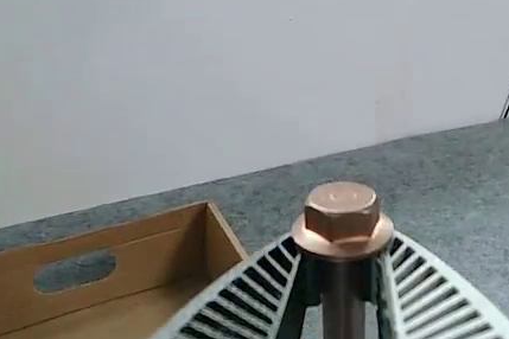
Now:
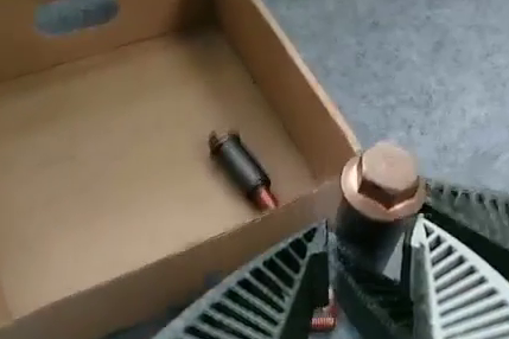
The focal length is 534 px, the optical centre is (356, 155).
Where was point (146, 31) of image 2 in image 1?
[138, 286]
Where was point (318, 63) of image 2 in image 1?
hidden
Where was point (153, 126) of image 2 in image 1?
out of view
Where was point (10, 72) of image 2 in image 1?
out of view
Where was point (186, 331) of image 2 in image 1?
on the gripper
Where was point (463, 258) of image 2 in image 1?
on the gripper
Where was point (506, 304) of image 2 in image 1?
on the gripper
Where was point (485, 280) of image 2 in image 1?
on the gripper
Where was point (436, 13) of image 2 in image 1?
hidden
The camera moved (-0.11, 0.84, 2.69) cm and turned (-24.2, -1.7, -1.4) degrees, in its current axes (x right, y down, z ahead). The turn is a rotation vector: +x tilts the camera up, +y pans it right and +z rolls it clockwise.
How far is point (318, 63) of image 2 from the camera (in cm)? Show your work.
Same point in image 1: hidden, so can't triangulate
Depth by eye ≈ 39.2 cm
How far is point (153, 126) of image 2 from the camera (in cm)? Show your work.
Same point in image 1: out of view, so can't triangulate
Depth by eye ≈ 34.0 cm
